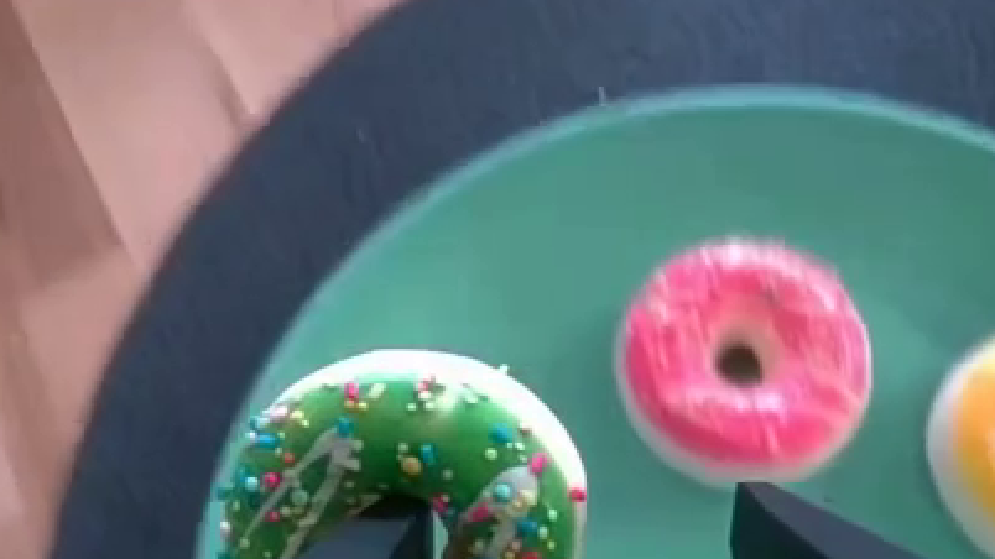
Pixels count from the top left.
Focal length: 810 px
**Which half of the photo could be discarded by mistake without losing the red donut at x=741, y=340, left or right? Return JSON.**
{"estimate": "left"}

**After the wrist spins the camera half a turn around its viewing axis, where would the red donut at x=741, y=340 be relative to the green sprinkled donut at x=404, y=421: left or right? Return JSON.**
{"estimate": "left"}

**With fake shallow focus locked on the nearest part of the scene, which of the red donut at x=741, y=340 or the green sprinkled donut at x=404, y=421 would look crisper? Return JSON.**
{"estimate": "the green sprinkled donut"}

